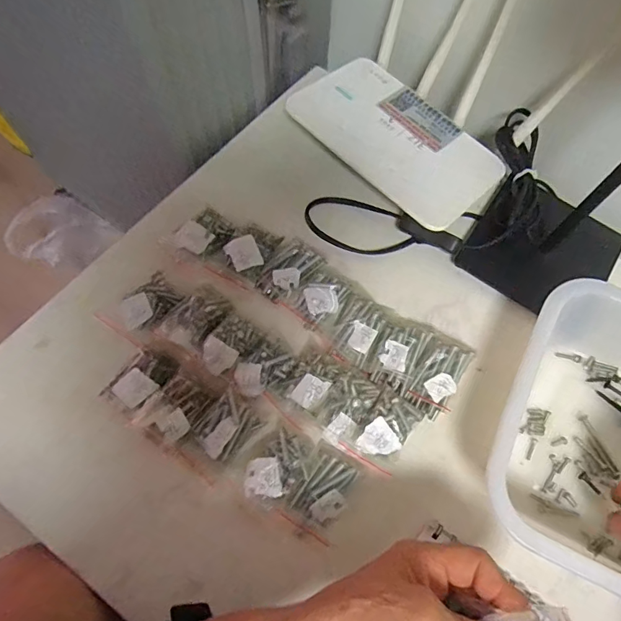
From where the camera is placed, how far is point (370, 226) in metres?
0.437

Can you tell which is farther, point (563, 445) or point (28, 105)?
point (28, 105)

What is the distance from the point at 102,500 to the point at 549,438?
0.354 meters

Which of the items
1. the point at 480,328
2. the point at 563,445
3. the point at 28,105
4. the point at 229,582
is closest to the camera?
the point at 229,582

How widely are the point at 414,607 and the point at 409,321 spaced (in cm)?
21.7

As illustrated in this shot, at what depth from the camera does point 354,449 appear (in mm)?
352

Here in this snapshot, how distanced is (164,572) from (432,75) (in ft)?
1.631

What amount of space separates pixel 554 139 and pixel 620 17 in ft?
0.351

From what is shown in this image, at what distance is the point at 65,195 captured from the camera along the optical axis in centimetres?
82.2

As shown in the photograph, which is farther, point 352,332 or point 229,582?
point 352,332

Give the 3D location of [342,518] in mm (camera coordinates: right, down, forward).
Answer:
(25, 157, 337)

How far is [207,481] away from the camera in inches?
13.61

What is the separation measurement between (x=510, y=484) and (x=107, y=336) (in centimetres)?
34.7

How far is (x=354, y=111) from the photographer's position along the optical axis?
452 mm

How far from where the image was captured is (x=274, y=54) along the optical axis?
467 millimetres

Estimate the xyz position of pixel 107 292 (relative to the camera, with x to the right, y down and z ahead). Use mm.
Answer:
(-167, -14, 392)

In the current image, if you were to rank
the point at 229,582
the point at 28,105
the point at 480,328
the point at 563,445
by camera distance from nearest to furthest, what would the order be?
the point at 229,582
the point at 563,445
the point at 480,328
the point at 28,105

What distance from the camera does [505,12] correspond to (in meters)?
0.390

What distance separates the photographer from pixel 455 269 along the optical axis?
42.3cm

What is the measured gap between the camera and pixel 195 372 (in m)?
0.361

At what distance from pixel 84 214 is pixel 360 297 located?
22.86 inches

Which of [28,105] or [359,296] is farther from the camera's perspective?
[28,105]

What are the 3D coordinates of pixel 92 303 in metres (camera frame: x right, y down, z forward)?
(-0.179, -0.005, 0.390)
